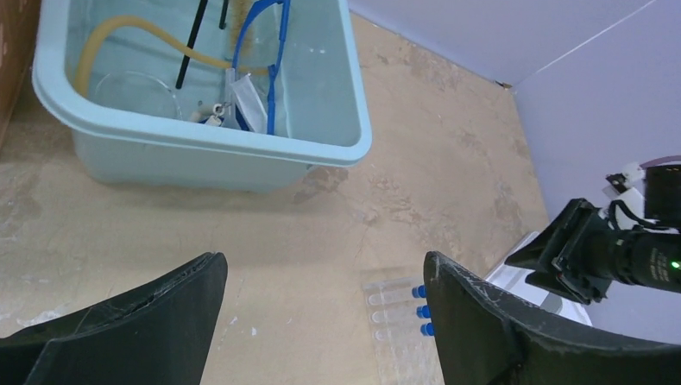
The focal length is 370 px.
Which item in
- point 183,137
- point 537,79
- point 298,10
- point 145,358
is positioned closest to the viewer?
point 145,358

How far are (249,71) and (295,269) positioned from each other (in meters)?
0.212

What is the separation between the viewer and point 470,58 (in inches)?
29.96

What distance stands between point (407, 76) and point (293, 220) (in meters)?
0.355

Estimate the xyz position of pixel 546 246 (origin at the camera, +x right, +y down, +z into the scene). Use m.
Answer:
(0.245, 0.064, 0.435)

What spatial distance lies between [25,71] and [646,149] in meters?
0.860

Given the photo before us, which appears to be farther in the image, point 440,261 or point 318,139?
point 318,139

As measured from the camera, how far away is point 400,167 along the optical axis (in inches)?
21.04

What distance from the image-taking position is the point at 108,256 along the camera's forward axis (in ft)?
0.965

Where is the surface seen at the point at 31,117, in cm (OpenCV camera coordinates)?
(-24.8, -6.0, 29.7)

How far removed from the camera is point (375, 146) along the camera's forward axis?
519 mm

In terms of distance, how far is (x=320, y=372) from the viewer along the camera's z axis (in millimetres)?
361

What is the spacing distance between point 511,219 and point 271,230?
46.5cm

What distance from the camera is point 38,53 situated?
18.3 cm

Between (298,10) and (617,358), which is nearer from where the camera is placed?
(617,358)

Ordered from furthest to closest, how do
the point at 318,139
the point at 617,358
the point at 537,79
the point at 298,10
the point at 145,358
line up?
the point at 537,79 > the point at 298,10 > the point at 318,139 > the point at 145,358 > the point at 617,358

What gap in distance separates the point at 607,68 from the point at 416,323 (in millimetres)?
638

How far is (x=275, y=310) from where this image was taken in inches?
14.04

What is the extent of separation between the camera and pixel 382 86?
574mm

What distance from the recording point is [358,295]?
0.417m

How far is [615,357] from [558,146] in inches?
32.96

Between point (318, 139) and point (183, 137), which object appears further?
point (318, 139)

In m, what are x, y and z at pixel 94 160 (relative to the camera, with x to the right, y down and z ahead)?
(-0.170, -0.022, 0.255)
